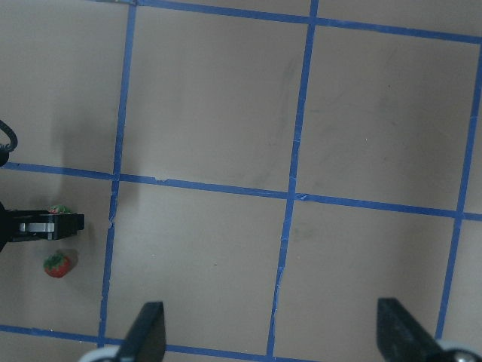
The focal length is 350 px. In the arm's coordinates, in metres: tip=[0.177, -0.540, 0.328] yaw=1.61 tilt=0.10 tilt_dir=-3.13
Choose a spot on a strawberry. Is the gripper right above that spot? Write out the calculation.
Strawberry: pixel (57, 263)
Where the gripper would land: (253, 221)
Gap right in the picture ~ -0.264 m
Gap up in the picture ~ -0.048 m
Picture right, in the arm's axes = (cos(yaw), sin(yaw)) = (cos(1.61), sin(1.61)) = (-0.039, 0.999)
Picture up, in the arm's axes = (-sin(yaw), cos(yaw)) = (-0.999, -0.039)
Move = gap right * picture right + gap up * picture up = -0.264 * (-0.039, 0.999) + (-0.048) * (-0.999, -0.039) = (0.058, -0.262) m
New position = tip + move = (0.177, -0.540) + (0.058, -0.262) = (0.235, -0.802) m
Length of the move = sqrt(0.058**2 + (-0.262)**2) = 0.268 m
Lined up (within 0.02 m)? 0.268 >= 0.02, so no
